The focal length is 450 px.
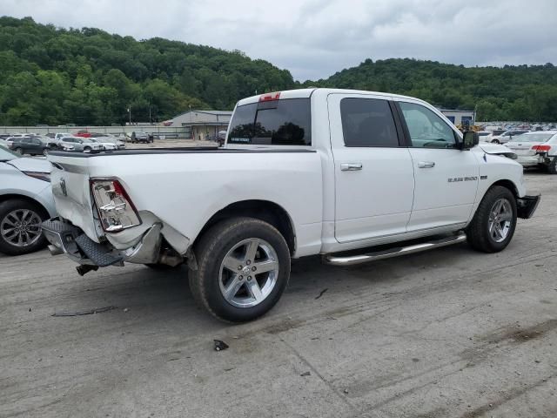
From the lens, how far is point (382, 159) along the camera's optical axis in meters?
4.36

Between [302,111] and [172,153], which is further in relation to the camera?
[302,111]

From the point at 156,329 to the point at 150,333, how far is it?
0.07 metres

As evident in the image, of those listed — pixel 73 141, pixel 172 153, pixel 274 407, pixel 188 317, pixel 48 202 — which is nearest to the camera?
pixel 274 407

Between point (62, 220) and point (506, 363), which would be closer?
point (506, 363)

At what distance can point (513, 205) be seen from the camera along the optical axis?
580 cm

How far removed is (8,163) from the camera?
20.4 feet

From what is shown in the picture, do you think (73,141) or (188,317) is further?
(73,141)

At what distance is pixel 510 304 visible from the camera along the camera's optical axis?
13.6 ft

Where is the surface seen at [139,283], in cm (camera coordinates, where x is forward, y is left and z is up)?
(477, 148, -79)

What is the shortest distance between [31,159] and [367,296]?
17.6 feet

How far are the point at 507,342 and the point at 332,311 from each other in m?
1.42

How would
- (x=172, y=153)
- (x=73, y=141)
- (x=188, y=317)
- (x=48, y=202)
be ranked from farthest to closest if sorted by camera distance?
(x=73, y=141) → (x=48, y=202) → (x=188, y=317) → (x=172, y=153)

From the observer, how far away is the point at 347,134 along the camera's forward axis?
13.8 ft

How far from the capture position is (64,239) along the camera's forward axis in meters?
3.72

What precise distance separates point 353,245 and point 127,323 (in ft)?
7.11

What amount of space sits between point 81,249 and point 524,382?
3352 millimetres

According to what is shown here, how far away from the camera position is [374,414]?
2594 mm

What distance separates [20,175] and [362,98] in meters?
4.69

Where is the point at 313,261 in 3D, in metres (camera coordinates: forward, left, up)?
(5.52, -0.43, -0.65)

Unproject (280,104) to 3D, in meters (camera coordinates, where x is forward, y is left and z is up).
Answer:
(4.53, -0.02, 1.05)

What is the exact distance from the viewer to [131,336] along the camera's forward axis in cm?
358

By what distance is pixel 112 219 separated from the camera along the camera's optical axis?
3.15m
